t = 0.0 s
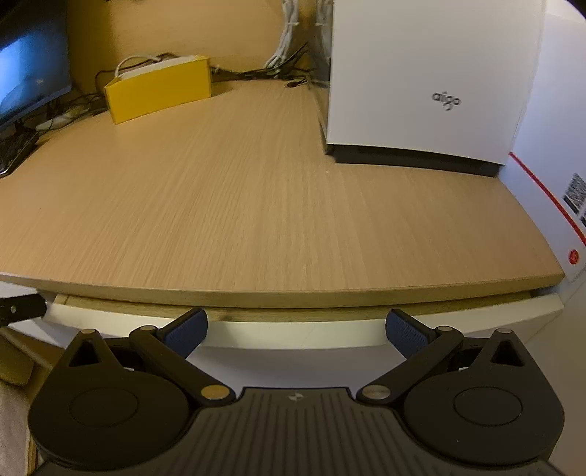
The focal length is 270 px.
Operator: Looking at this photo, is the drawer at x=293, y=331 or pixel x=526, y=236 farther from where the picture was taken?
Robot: pixel x=526, y=236
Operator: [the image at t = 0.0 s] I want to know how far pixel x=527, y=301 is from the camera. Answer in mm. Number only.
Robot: 150
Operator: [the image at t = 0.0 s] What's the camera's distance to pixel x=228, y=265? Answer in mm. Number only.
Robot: 153
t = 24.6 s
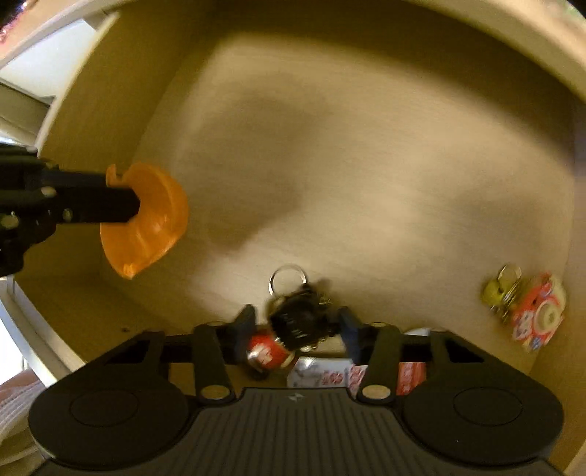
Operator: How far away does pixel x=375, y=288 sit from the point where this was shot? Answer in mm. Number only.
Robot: 171
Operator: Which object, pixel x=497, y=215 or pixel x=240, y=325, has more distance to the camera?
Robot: pixel x=497, y=215
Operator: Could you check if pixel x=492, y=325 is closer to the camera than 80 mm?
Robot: No.
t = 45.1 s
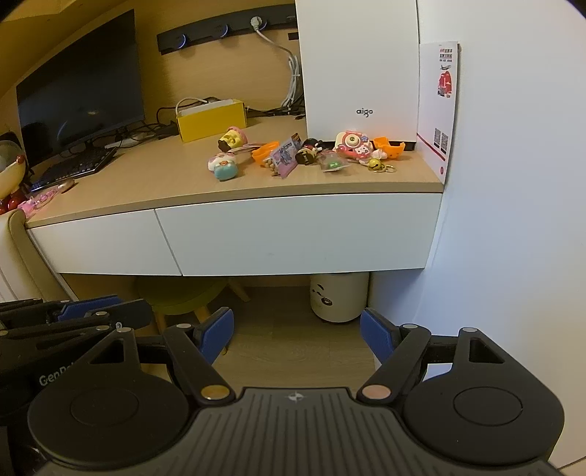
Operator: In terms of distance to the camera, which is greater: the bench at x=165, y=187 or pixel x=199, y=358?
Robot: bench at x=165, y=187
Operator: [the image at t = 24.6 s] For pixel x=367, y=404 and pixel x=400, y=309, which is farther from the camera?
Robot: pixel x=400, y=309
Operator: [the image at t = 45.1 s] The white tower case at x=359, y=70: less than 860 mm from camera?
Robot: Yes.
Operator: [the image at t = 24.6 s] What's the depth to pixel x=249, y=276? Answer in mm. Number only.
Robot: 184
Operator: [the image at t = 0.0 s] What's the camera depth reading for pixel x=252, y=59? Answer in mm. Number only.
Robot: 491
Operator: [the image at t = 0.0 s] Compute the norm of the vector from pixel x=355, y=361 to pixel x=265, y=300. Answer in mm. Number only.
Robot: 60
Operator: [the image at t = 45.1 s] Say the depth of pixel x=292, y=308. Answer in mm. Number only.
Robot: 1230
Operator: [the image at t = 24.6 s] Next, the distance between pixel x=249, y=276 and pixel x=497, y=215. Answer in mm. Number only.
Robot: 184
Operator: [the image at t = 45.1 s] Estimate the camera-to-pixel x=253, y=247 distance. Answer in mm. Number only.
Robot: 461
